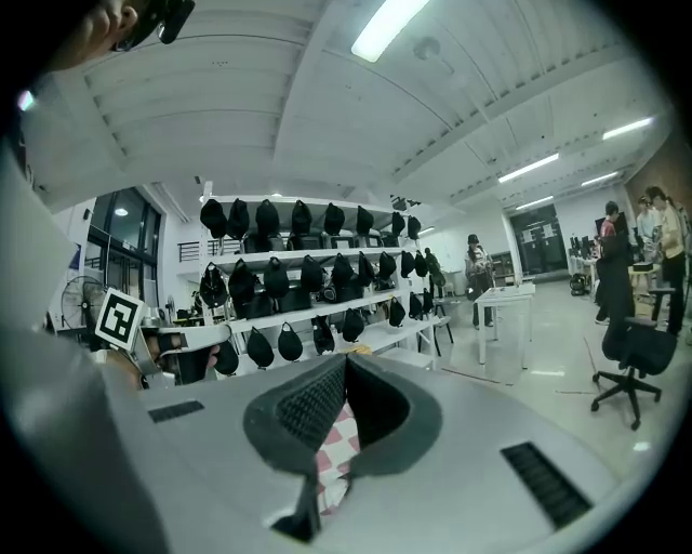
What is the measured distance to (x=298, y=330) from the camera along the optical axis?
310.6 cm

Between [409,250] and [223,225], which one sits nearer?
[223,225]

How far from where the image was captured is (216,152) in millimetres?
1309

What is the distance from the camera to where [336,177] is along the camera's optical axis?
2084 millimetres

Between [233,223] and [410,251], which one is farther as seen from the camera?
[410,251]

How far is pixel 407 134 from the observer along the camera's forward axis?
160.7 centimetres

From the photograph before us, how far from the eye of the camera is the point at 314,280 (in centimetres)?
102.3

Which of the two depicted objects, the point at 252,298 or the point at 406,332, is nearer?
the point at 252,298

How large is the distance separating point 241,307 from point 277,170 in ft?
5.832

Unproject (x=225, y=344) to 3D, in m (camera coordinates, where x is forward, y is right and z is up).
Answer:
(0.752, -0.676, -0.389)

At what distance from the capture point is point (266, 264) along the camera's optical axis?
3.511 ft

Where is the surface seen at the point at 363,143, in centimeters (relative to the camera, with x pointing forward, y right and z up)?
(173.6, 22.4, 167.2)

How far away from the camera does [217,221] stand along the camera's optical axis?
80.9 centimetres

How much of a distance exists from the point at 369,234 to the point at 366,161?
4.529 feet

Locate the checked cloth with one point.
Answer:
(337, 445)

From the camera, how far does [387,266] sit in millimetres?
1348

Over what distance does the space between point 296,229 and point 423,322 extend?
1.534m

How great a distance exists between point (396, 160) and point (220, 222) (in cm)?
244.7
